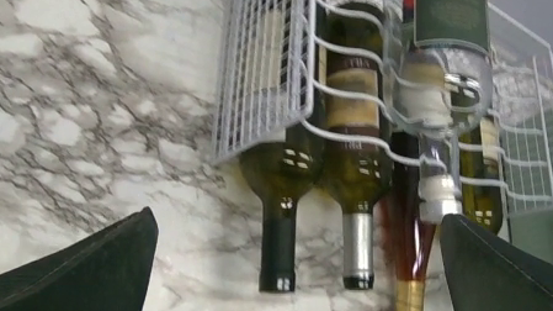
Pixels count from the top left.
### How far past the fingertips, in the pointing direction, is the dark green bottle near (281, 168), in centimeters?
16.8 cm

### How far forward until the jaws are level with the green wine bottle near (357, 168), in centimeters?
20.4 cm

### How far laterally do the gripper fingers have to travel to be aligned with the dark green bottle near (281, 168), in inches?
Left: 0.9 in

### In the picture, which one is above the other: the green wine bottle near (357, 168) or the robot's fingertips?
The green wine bottle near (357, 168)

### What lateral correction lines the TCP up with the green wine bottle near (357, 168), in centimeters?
Right: 4.3 cm

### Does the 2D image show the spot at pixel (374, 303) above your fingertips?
No

